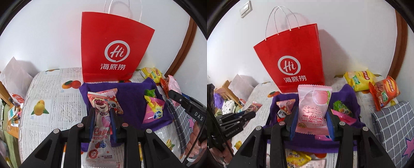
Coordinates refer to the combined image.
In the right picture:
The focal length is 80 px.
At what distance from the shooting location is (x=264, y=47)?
8.21 inches

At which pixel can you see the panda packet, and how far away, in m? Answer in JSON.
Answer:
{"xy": [283, 111], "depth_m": 0.254}

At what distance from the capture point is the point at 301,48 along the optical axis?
0.709ft

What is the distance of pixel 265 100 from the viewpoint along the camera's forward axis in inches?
14.94

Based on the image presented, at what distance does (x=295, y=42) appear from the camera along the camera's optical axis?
202 mm

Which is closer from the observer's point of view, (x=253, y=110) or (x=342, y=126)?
(x=342, y=126)

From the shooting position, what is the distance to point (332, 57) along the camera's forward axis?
0.358 m

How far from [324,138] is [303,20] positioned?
426 millimetres

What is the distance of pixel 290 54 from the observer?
0.231 m

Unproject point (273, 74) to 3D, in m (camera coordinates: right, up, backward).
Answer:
(-0.161, 0.056, -0.302)

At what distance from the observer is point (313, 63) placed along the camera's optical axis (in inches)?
10.12

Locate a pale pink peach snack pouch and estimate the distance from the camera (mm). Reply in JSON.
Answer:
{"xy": [313, 107], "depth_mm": 108}

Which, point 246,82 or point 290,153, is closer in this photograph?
point 290,153

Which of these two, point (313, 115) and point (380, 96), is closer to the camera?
point (313, 115)

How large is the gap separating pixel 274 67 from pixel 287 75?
0.207ft

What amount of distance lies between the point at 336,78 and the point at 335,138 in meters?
0.374

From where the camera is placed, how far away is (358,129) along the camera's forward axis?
67 millimetres

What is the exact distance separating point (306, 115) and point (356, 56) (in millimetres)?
378

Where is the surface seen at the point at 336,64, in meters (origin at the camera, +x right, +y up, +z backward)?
(0.123, 0.118, -0.383)
